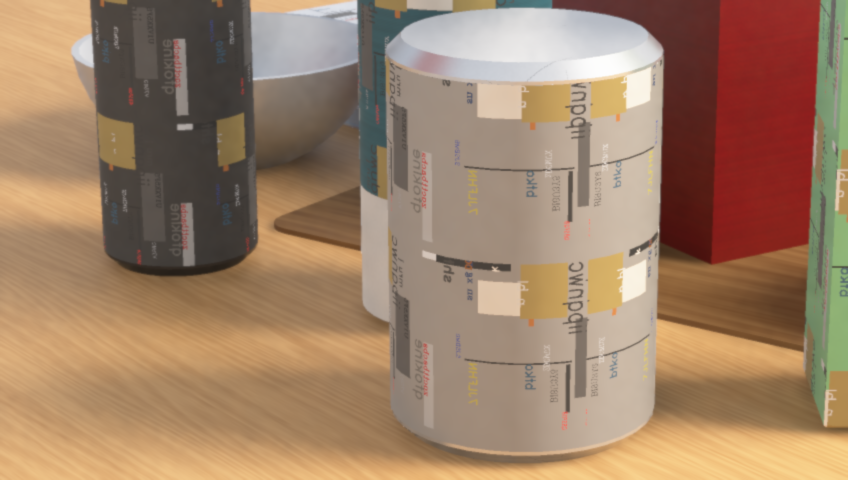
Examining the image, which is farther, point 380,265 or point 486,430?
point 380,265

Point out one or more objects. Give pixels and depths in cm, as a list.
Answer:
- can [523,231]: 56.2 cm

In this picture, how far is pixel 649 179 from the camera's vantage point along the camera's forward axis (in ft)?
1.90

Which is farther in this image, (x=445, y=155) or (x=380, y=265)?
(x=380, y=265)

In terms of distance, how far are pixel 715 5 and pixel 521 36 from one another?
149 mm

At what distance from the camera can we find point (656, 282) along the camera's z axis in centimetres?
59.7

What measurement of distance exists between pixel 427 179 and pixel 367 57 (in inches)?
4.25

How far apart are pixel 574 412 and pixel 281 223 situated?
23.0 cm

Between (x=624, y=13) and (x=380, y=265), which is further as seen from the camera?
(x=624, y=13)

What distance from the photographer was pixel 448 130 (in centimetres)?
56.0

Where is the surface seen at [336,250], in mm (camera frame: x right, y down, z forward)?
(-30, 4, 761)

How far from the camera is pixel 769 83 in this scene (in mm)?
729

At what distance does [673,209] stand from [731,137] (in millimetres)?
37

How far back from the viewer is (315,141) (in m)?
0.85

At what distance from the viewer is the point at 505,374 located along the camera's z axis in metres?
0.57

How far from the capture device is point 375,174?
26.59 inches

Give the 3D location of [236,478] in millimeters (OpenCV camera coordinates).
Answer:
(-50, 63, 579)

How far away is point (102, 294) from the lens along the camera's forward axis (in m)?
0.72
